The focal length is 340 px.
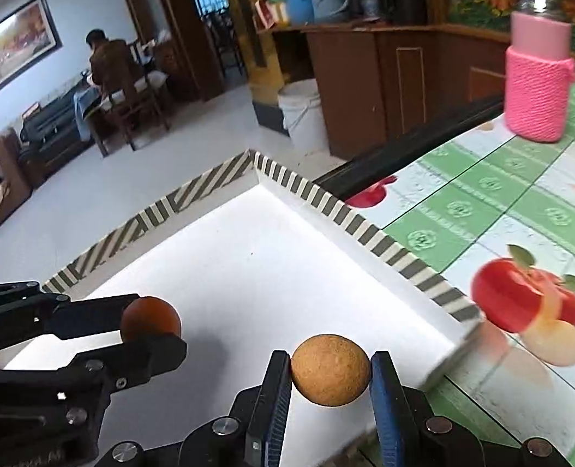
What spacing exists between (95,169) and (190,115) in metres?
1.070

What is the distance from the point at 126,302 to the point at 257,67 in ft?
7.090

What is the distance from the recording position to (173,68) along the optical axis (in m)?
3.286

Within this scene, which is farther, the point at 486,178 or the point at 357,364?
the point at 486,178

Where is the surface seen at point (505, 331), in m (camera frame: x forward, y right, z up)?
(0.159, 0.126, -0.054)

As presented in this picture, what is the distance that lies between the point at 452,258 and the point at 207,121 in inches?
115.82

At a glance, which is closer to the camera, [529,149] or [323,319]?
[323,319]

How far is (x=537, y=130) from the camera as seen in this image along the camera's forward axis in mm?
282

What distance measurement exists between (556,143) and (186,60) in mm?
3568

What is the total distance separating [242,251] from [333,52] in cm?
138.1

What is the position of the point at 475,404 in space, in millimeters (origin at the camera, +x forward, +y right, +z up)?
(135, 95, -86)

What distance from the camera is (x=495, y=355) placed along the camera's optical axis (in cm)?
15.1

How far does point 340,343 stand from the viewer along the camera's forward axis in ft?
0.348

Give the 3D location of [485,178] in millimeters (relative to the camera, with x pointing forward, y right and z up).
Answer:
(264, 176, 55)

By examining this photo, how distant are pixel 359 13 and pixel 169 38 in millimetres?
2721

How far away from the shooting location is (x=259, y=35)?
5.813 feet

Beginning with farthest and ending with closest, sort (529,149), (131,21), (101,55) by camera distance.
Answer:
(131,21)
(101,55)
(529,149)

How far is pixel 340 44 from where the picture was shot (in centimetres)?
127.0

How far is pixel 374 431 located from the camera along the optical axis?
0.112 metres

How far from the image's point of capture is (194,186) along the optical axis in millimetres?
265

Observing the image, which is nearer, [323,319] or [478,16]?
[323,319]

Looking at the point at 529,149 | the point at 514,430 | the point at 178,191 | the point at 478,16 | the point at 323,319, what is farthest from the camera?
the point at 478,16

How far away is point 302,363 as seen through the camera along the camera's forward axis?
0.104 meters
